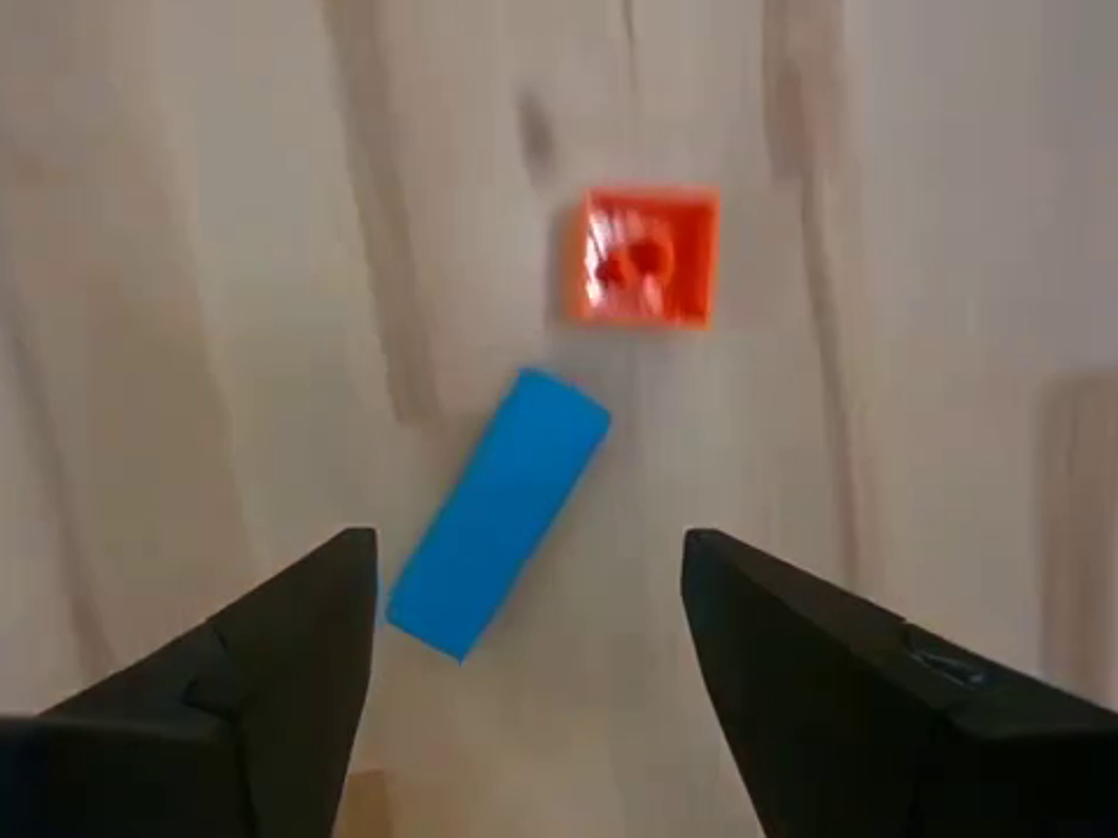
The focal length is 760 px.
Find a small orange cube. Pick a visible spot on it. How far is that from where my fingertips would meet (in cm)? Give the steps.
Where the fingertips would meet: pixel (535, 558), depth ≈ 11.0 cm
Small orange cube: pixel (641, 259), depth ≈ 18.4 cm
Ahead = object depth - fingertip depth = 18.4 - 11.0 = 7.4 cm
Right of the fingertips ≈ 3.3 cm
Down from the fingertips ≈ -6.0 cm
Straight-line distance = sqrt(ahead^2 + right^2 + down^2) = sqrt(7.4^2 + 3.3^2 + (-6.0)^2) = 10.1 cm
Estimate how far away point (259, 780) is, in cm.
6.4
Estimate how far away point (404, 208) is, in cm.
19.4
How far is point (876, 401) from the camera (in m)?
0.21
